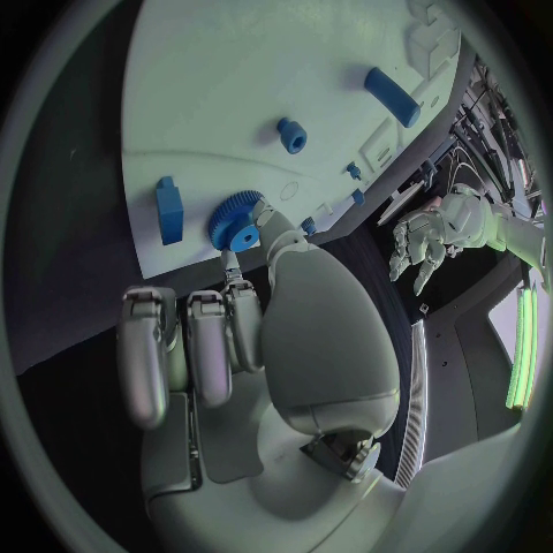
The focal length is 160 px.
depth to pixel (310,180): 6.1 inches.
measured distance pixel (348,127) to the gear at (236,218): 4.7 inches.
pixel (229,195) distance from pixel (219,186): 0.5 inches.
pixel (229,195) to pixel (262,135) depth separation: 1.5 inches.
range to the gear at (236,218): 4.8 inches.
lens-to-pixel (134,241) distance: 3.4 inches.
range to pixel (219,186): 3.9 inches.
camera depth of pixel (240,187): 4.4 inches.
